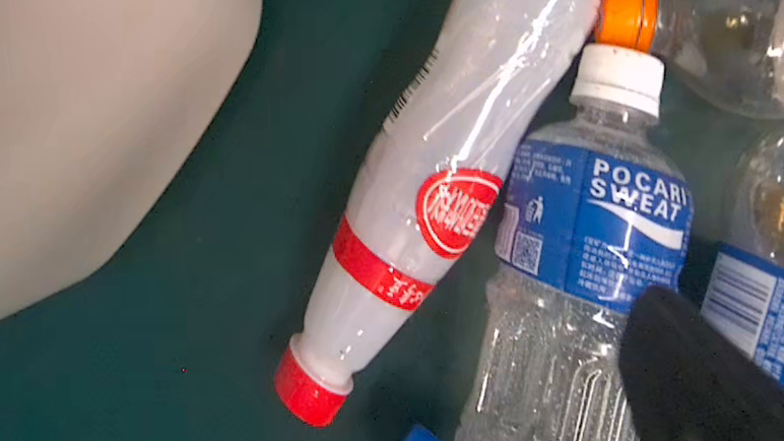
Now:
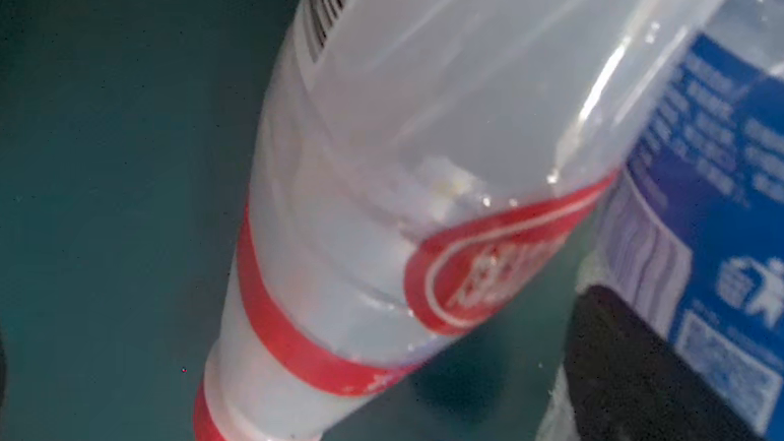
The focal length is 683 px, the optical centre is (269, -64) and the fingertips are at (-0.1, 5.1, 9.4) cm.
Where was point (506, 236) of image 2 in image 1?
[451, 182]
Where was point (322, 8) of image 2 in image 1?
[398, 106]
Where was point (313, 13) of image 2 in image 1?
[394, 109]
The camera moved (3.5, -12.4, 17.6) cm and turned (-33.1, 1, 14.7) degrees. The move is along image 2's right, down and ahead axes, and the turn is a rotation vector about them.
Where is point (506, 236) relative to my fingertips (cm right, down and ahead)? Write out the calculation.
In image 1: (451, 182)
Lens distortion: small
With the camera's turn undone = (451, 182) rotated by (33.1, -1, -14.7) degrees = (440, -273)
Parallax in y = -273 - 236 = -509 px
Pixels from centre = -273 - (-64) = -209 px
Depth = (focal length × move down - pixels from centre × move ahead) / parallax = (683 × (-12.4) - (-209) × 17.6) / (-509) = (-8469.2 - (-3678.4)) / (-509) = -4790.8 / (-509) = 9.4 cm
Right of the camera ≈ 3.3 cm
Down from the camera ≈ 3.8 cm
From the fingertips = (right, down, depth) - fingertips = (3.3, 3.8, 9.4) - (-0.1, 5.1, 9.4) = (3.4, -1.3, 0.0) cm
Between the fingers? maybe
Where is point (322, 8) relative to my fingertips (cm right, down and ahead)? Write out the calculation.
In image 1: (398, 106)
Lens distortion: small, but non-square pixels can throw off triangulation
Estimated depth ≈ 9.4 cm
Right of the camera = (x - centre x) × depth / focal length = (322 - 269) × 9.4 / 683 = 0.7 cm
Down from the camera = (y - centre y) × depth / focal length = (8 - (-64)) × 9.4 / 683 = 1.0 cm
From the fingertips = (right, down, depth) - fingertips = (0.7, 1.0, 9.4) - (-0.1, 5.1, 9.4) = (0.8, -4.1, 0.0) cm
Between the fingers? no
